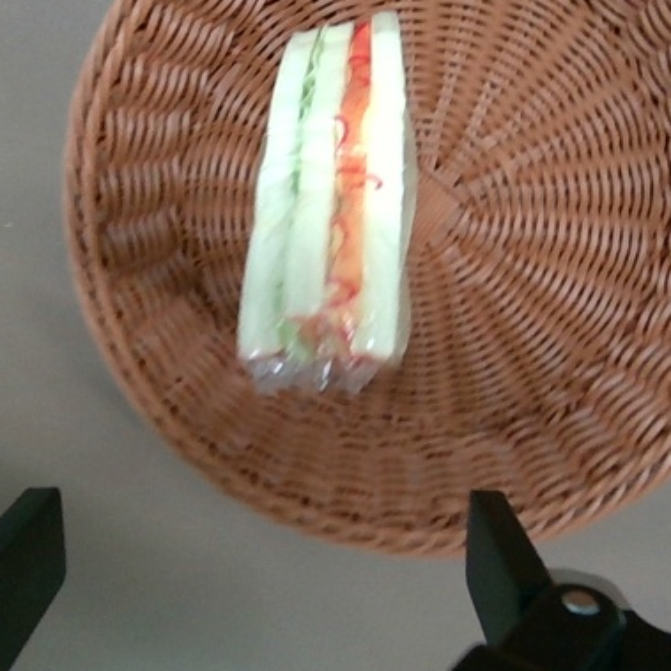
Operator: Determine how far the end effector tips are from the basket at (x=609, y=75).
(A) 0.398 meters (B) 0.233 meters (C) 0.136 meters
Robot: B
